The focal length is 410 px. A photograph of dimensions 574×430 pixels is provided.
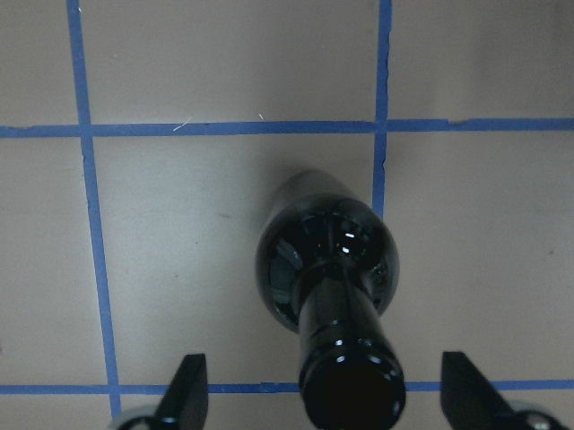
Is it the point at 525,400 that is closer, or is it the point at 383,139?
the point at 383,139

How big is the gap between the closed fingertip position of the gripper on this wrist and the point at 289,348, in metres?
0.230

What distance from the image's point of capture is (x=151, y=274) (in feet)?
1.202

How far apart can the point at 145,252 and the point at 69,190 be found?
8.2cm

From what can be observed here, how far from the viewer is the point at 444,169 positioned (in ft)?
1.134

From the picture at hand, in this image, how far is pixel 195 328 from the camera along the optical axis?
0.377m

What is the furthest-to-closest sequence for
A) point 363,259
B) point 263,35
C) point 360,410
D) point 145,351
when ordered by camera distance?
1. point 145,351
2. point 263,35
3. point 363,259
4. point 360,410

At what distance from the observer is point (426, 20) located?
1.053ft

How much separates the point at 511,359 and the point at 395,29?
0.311 metres

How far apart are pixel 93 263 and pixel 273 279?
0.783 ft

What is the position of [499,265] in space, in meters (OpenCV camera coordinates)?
(0.182, 0.045, 0.363)

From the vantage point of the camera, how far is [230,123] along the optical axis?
0.338 m

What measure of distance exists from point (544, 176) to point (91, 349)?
0.428 m

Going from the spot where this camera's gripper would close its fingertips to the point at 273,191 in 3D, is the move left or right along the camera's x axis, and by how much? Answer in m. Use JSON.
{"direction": "left", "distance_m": 0.026}

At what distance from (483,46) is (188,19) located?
0.231 meters

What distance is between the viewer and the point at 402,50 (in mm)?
326

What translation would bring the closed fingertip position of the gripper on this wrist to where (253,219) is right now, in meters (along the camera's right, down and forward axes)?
(-0.044, -0.054, 0.195)

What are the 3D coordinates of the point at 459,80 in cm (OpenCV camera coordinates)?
(13.4, -10.7, 33.0)

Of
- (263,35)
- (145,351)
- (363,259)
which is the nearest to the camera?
(363,259)

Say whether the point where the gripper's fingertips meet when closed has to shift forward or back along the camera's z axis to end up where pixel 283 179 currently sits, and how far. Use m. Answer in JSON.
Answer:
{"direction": "forward", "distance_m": 0.188}

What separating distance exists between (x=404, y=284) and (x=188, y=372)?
0.884 feet

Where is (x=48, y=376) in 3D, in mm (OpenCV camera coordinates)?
(-228, 153, 388)

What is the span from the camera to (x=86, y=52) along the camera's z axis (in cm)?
32.7

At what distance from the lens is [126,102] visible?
0.335 metres

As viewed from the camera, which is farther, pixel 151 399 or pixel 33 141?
pixel 151 399

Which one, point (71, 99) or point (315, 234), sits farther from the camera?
point (71, 99)

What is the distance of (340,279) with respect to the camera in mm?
162
